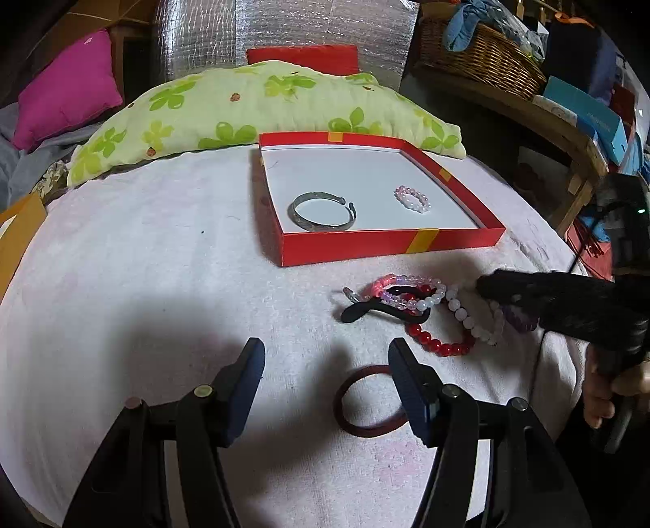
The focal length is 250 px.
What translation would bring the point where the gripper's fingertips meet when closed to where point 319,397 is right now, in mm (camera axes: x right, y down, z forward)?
(-3, 36, 5)

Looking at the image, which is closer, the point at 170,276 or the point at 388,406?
the point at 388,406

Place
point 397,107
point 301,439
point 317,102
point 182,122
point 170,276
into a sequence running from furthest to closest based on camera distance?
point 397,107
point 317,102
point 182,122
point 170,276
point 301,439

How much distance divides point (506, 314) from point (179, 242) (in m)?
0.315

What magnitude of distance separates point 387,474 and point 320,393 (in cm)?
6.7

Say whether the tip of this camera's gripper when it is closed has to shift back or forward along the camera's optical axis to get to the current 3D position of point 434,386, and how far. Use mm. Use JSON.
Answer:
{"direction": "back", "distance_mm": 51}

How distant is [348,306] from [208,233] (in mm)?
148

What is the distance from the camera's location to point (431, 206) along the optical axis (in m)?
0.285

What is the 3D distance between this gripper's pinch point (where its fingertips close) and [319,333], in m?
0.033

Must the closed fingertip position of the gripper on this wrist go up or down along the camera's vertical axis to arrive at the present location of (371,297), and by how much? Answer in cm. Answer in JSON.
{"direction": "up", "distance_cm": 2.1}

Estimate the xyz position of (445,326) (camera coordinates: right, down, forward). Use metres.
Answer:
(0.095, 0.037, 0.176)

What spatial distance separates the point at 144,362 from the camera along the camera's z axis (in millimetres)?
128

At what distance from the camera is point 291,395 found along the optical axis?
0.441ft

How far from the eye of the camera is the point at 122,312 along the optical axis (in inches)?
5.75

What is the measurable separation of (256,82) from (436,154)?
427 mm

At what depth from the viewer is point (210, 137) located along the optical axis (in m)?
0.340

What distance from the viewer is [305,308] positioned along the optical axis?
0.175 m

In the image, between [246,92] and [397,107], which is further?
[397,107]

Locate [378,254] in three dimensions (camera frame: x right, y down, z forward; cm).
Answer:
(4.7, -2.1, 21.2)

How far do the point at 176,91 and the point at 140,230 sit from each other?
328 mm

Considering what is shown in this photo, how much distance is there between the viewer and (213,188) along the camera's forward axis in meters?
0.269

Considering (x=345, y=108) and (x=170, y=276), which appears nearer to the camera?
(x=170, y=276)

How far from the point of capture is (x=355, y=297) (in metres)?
0.181

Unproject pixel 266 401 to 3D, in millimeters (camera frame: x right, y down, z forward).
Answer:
(-34, 71, 130)

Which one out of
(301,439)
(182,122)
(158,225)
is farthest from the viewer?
(182,122)

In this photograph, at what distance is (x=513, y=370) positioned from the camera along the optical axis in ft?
0.507

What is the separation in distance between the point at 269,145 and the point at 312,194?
6.70 inches
